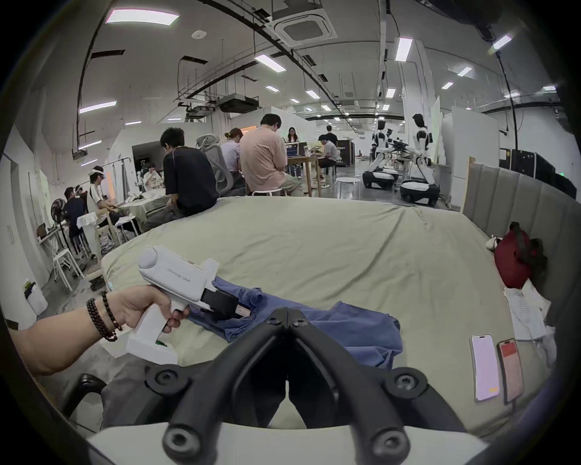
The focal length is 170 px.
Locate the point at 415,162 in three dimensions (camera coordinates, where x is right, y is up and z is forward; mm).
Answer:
(2122, 1194, 2268)

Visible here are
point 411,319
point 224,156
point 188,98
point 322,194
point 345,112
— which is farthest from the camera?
point 345,112

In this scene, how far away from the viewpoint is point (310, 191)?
214.2cm

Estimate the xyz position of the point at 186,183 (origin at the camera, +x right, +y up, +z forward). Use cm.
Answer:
(-71.9, 33.8, 102.3)

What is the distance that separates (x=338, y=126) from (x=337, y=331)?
8611 mm

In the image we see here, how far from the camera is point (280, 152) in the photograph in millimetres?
1514

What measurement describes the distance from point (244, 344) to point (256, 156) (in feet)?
5.349

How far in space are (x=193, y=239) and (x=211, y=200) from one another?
0.596 m

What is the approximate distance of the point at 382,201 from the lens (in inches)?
104.27

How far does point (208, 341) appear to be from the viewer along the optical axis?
278 millimetres

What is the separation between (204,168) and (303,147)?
1234 mm

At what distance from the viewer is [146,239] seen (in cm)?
78.2

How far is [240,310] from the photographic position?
298 mm

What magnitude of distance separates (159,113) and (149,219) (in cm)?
714.5

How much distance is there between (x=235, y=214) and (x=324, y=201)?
558 millimetres

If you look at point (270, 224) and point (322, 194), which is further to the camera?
point (322, 194)

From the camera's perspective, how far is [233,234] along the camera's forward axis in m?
0.730

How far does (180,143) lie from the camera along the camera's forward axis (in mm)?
1019

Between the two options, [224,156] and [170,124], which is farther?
[170,124]

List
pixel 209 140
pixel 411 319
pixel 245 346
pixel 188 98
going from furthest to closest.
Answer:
pixel 188 98 > pixel 209 140 > pixel 411 319 > pixel 245 346

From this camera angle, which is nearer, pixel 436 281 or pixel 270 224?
pixel 436 281

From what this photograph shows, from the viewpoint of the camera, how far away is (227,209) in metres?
1.136

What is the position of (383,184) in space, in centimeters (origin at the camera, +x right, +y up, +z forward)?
(198.6, 102.2, 324.3)
